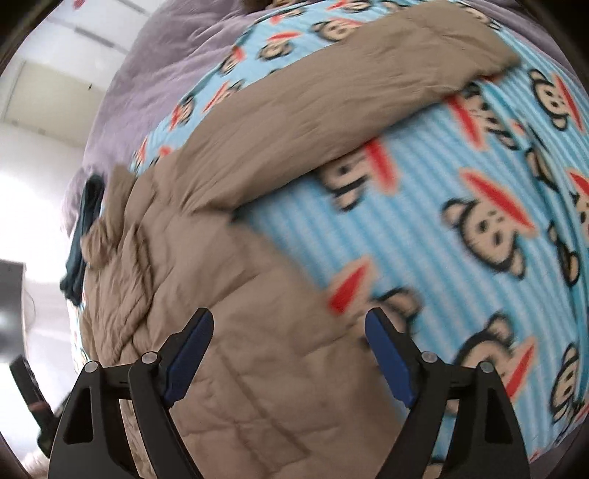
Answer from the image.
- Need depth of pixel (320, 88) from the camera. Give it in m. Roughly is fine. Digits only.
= 0.18
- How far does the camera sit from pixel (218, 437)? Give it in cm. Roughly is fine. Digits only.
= 16
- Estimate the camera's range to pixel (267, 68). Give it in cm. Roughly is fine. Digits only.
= 26
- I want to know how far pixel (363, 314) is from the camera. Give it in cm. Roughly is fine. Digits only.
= 16
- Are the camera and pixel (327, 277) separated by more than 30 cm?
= no
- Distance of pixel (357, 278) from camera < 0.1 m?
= no
